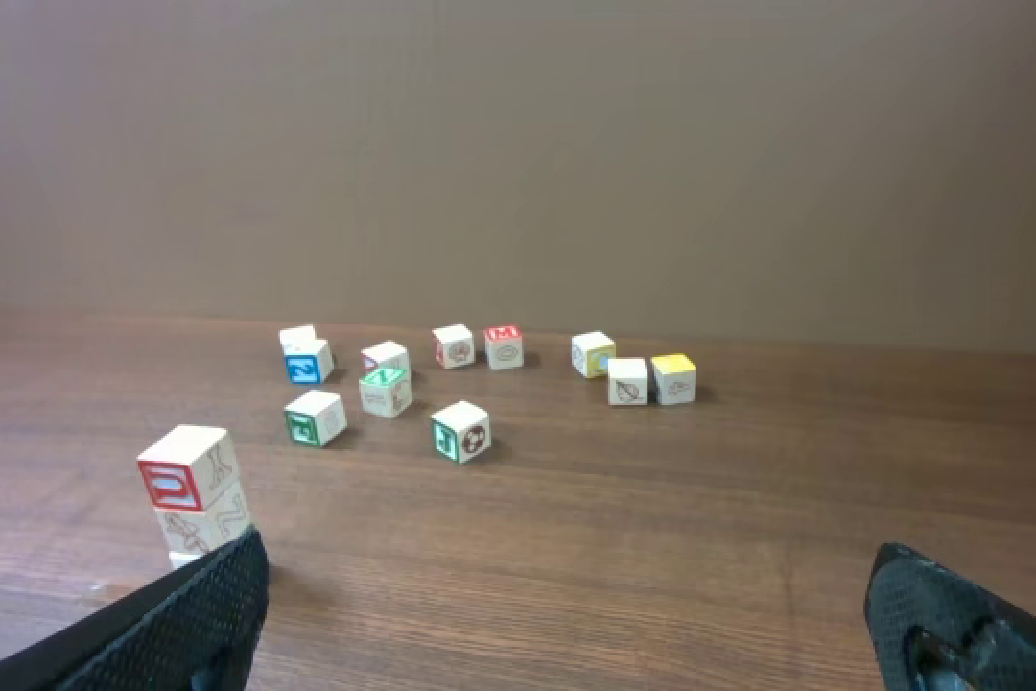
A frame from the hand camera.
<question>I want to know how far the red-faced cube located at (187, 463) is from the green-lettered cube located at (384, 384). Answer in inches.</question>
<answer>8.0 inches.</answer>
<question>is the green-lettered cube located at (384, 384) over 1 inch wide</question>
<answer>Yep.</answer>
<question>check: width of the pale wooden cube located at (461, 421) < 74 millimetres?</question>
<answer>Yep.</answer>
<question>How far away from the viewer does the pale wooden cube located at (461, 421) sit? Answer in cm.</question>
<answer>44.3 centimetres.</answer>
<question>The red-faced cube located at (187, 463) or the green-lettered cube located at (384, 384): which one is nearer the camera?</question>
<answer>The red-faced cube.</answer>
